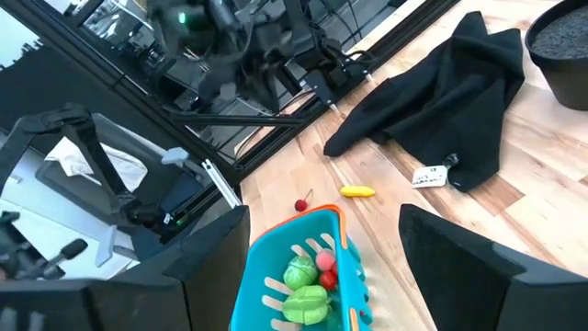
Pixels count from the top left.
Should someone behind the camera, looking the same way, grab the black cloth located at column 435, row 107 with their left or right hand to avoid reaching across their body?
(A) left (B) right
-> B
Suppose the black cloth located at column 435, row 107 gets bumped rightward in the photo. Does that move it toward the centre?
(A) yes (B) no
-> B
